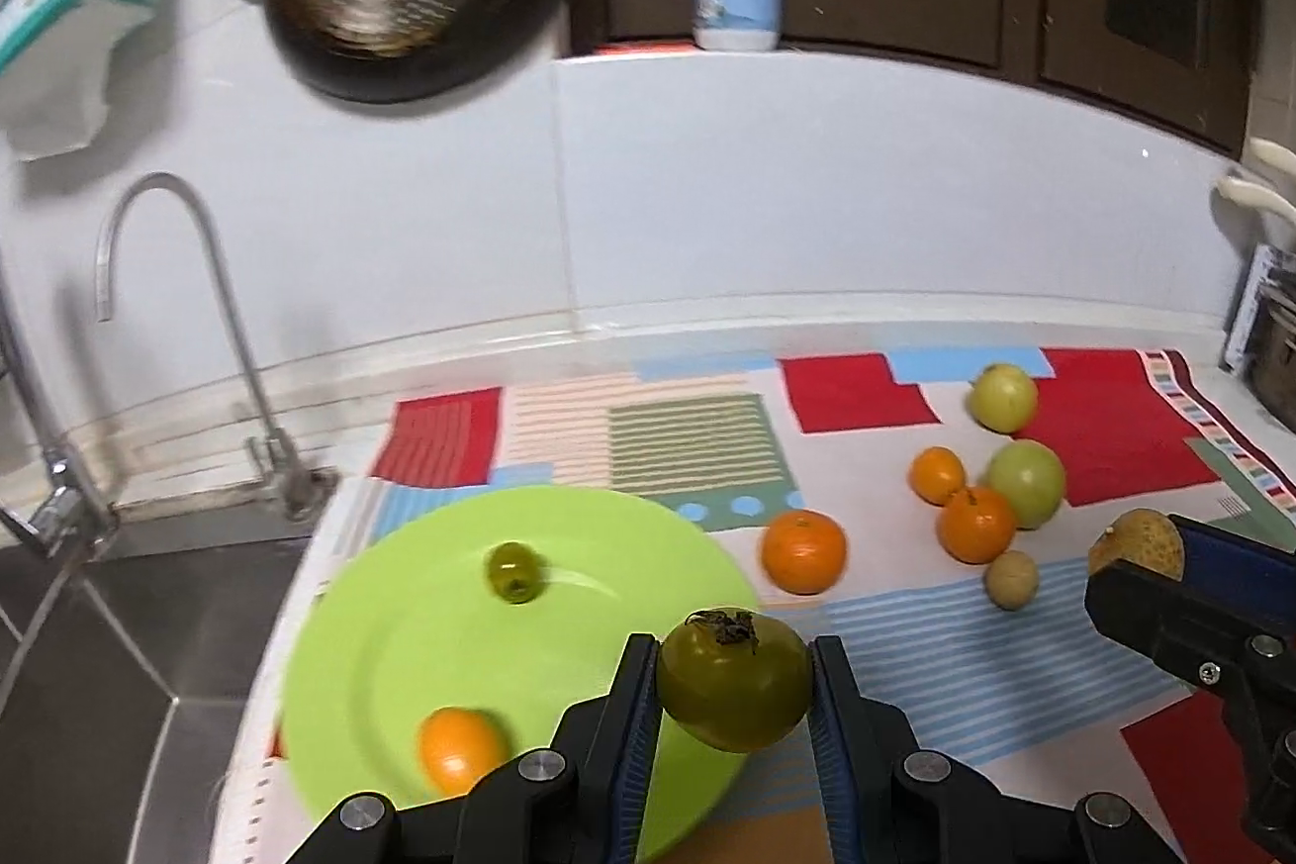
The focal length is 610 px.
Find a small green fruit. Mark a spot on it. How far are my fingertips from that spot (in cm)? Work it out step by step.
Where the fingertips would meet: at (731, 656), depth ≈ 13.1 cm
Small green fruit: at (514, 572), depth ≈ 26.4 cm
Forward = object depth - fingertip depth = 26.4 - 13.1 = 13.3 cm
Right of the fingertips ≈ -9.9 cm
Down from the fingertips ≈ -0.1 cm
Straight-line distance = sqrt(forward^2 + right^2 + down^2) = sqrt(13.3^2 + (-9.9)^2 + (-0.1)^2) = 16.6 cm
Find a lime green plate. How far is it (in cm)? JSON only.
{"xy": [394, 668], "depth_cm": 24.0}
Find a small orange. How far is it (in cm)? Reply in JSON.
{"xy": [458, 749], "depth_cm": 18.7}
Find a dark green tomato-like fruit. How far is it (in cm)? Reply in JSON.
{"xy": [734, 679], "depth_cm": 10.0}
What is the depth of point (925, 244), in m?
0.440
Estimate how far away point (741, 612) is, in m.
0.112
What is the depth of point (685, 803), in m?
0.189
